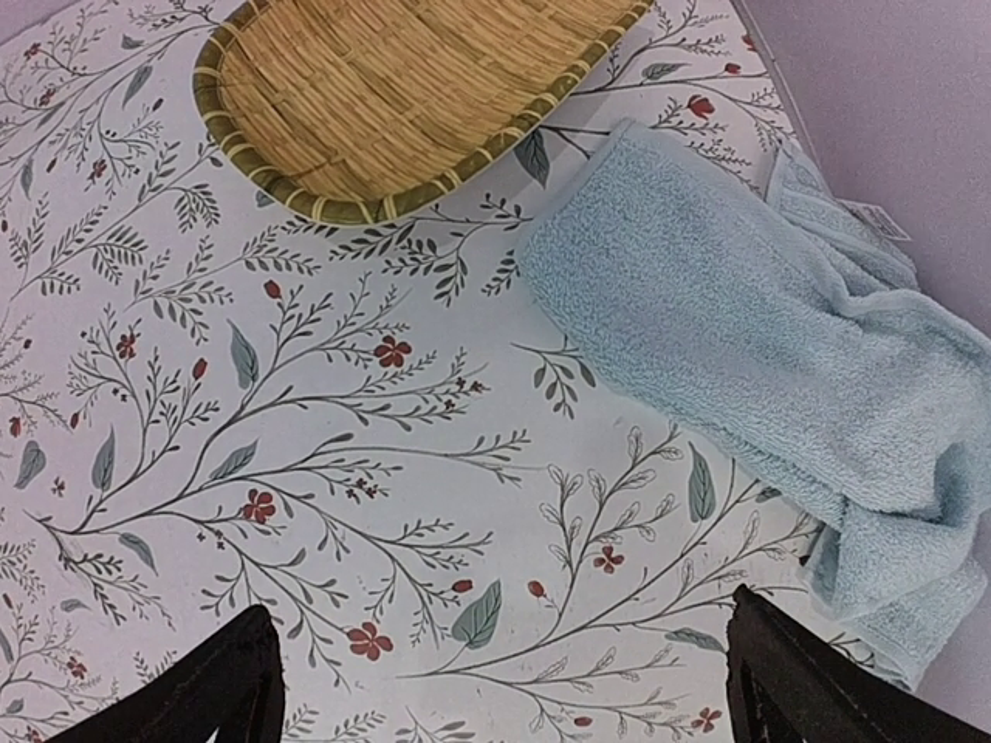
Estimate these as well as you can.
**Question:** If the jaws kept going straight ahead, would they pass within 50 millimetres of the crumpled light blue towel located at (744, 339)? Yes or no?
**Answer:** no

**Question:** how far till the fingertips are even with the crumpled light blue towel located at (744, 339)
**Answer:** 133 millimetres

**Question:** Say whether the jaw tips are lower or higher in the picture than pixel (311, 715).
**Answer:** higher

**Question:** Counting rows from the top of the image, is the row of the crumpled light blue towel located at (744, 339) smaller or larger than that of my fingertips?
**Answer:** smaller

